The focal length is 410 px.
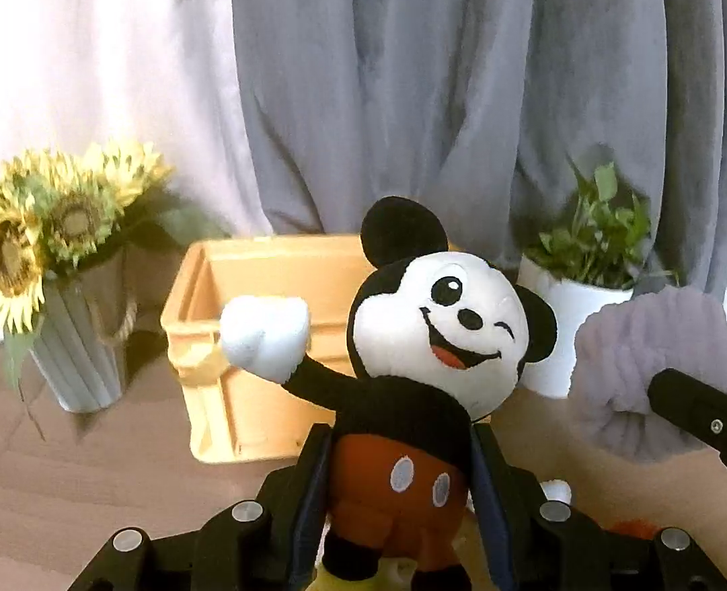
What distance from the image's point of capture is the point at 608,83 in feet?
1.259

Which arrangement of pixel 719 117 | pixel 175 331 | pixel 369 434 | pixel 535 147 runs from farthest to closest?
pixel 535 147
pixel 719 117
pixel 175 331
pixel 369 434

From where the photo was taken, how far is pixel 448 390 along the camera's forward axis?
0.376ft

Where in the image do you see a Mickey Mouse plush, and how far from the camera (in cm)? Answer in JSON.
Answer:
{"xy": [426, 370], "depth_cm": 11.5}

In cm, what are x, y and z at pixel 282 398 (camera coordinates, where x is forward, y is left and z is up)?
(32.5, 6.6, -8.2)

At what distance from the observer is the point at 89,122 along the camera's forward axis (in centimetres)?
37.5

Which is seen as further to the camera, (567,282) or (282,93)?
(282,93)

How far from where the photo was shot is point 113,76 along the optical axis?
36.4 cm

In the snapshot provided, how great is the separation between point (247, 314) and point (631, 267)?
1.464 ft

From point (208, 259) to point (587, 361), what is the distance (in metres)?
0.376

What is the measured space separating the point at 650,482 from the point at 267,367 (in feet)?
1.395

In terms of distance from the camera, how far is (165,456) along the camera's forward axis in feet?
1.081

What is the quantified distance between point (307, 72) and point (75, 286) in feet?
0.999

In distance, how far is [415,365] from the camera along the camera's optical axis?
11.6 cm

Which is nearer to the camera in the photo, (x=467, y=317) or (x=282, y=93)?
(x=467, y=317)

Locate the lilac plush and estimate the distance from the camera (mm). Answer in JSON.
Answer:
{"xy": [654, 370], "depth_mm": 132}

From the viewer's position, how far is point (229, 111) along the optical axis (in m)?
0.458

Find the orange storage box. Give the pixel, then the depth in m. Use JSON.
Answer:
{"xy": [243, 415], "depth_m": 0.325}

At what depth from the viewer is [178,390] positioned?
0.414 m

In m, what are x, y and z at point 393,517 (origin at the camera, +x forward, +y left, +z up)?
(0.090, -0.006, -0.053)
